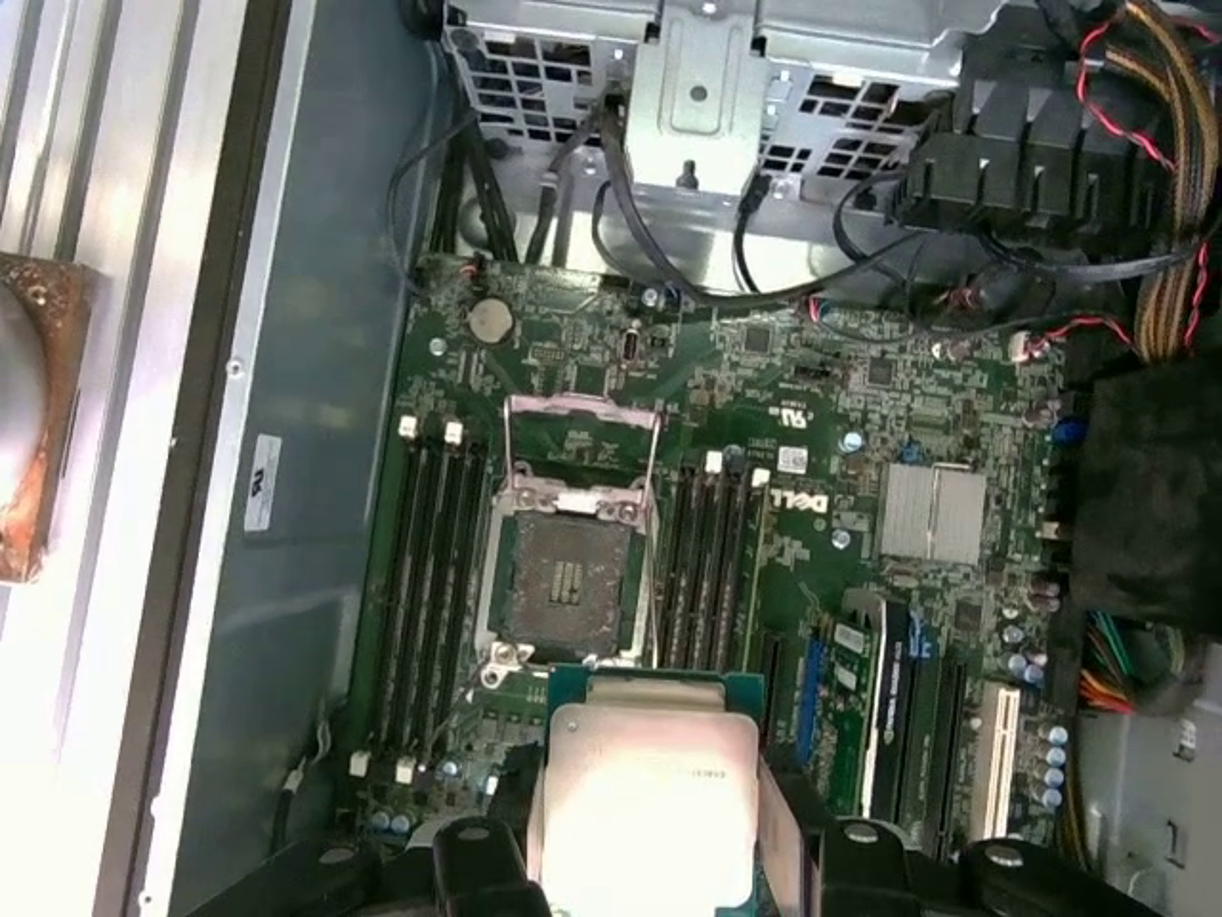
Tell me how far into the scene the square processor socket seen at (x=569, y=562) sits, measured from the camera. (Unit: cm) Round it. Answer: 34
Planning a pinch grasp on the square processor socket seen at (x=569, y=562): how wide is it? (Unit: cm) Round it. Answer: 5
